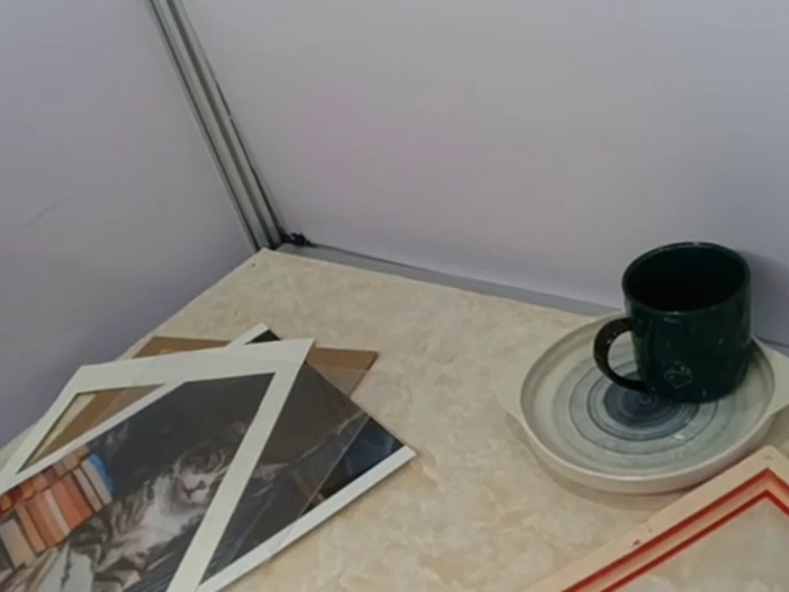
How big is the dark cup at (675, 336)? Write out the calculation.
Actual size ~ 11.4 cm
Edge pixels: (660, 395), (701, 242)
Size in the image = sqrt((701 - 660)**2 + (395 - 242)**2) = 158 px
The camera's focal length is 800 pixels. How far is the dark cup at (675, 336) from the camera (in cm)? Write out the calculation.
Distance from the camera = focal length * actual size / size in the image = 800 * 11.4 / 158 = 57.7 cm
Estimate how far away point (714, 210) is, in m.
0.575
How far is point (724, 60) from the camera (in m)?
0.502
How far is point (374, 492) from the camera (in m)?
0.593
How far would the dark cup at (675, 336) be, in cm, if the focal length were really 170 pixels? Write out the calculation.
Distance from the camera = focal length * actual size / size in the image = 170 * 11.4 / 158 = 12.3 cm
